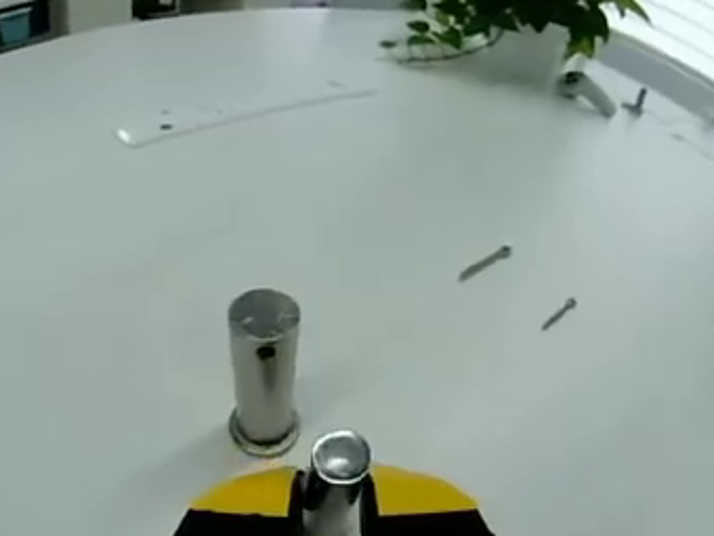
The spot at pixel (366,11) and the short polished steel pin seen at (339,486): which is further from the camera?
the spot at pixel (366,11)
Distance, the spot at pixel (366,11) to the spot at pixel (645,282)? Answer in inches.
45.9 in
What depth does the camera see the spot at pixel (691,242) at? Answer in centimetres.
36.1 cm
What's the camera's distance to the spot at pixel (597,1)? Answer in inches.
23.1 in
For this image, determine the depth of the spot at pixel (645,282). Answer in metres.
0.285 m
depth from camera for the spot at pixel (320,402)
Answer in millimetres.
172 mm
